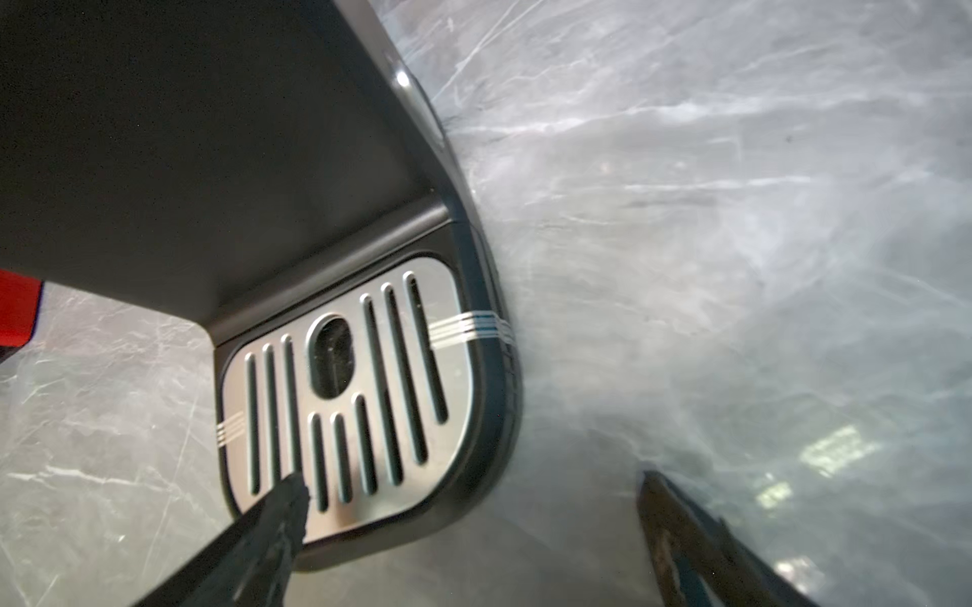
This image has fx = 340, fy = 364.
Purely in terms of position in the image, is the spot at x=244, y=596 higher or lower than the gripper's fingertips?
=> lower
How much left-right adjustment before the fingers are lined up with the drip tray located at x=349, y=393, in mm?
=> 42 to the left
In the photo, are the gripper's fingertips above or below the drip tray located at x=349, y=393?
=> below
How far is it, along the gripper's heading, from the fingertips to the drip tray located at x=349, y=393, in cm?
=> 2.4
